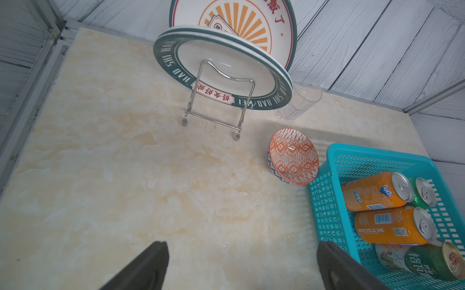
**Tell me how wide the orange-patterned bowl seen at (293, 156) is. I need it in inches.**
approximately 4.1 in

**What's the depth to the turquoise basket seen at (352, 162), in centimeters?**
approximately 35.2 cm

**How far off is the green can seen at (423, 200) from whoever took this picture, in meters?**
approximately 0.311 m

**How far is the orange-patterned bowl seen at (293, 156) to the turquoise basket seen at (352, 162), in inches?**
approximately 4.9 in

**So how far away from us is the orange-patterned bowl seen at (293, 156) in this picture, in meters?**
approximately 0.374 m

